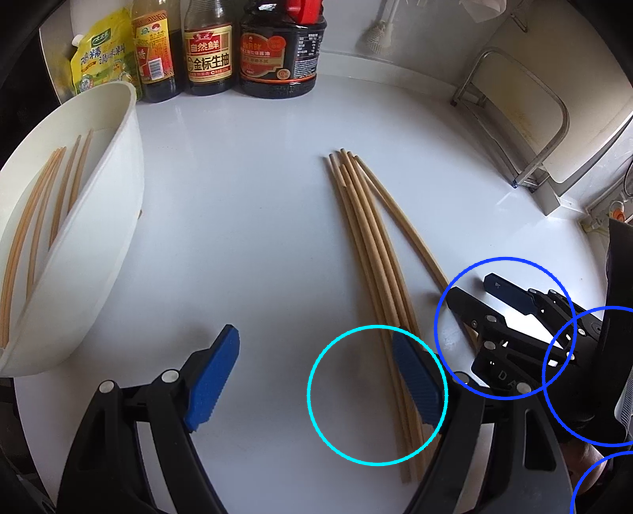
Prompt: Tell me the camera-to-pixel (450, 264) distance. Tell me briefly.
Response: Depth: 0.184 m.

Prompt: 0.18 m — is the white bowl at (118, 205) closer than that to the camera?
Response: Yes.

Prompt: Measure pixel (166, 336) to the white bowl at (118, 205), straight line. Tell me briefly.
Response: Somewhere around 0.087 m.

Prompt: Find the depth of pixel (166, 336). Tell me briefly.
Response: 0.129 m or so.

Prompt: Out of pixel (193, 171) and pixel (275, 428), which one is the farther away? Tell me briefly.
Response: I'd go with pixel (193, 171).

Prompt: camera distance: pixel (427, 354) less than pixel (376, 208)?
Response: Yes.

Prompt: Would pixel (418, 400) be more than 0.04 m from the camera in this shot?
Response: Yes.

